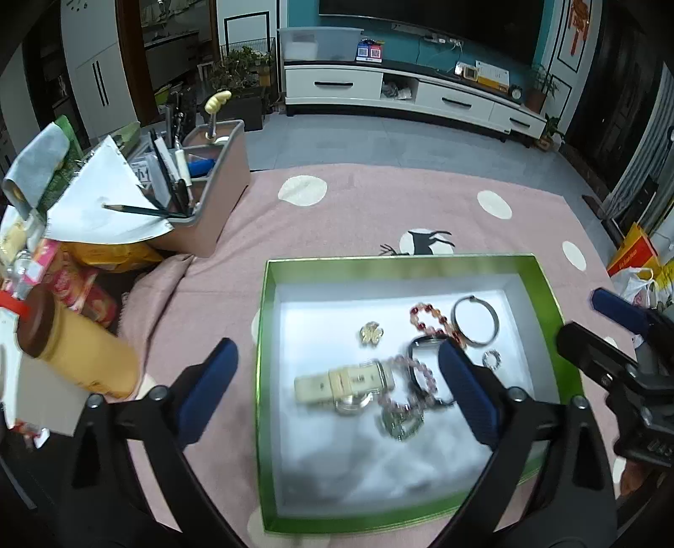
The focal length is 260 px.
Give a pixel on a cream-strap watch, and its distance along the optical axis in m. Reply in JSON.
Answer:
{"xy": [346, 384], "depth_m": 0.164}

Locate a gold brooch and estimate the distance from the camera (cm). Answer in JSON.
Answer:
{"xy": [371, 333], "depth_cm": 24.5}

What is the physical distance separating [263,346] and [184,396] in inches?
4.17

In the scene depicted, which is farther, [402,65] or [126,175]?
[402,65]

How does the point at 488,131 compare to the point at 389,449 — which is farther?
the point at 488,131

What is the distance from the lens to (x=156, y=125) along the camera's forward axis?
62.93 inches

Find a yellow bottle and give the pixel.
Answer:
(76, 346)

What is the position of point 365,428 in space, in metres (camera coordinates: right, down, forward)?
(0.025, 0.141, 0.194)

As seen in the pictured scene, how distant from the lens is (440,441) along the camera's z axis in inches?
7.26

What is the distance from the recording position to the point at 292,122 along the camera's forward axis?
1452 mm

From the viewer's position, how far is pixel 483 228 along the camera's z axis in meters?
0.346

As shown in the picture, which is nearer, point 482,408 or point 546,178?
point 482,408

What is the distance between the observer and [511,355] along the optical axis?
0.231 meters

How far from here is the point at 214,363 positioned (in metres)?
0.088

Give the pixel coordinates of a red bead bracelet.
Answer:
(428,316)

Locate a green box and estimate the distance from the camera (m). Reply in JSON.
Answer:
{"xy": [548, 291], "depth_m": 0.201}

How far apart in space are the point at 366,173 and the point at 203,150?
247mm

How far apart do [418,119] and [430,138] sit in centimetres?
23.1

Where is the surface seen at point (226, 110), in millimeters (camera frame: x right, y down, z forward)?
(-662, -945, 1248)

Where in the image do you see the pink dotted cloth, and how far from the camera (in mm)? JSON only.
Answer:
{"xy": [379, 202], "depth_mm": 359}

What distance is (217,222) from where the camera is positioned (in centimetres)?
29.8

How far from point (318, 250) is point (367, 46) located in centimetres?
163.4

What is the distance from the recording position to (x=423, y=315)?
10.19 inches
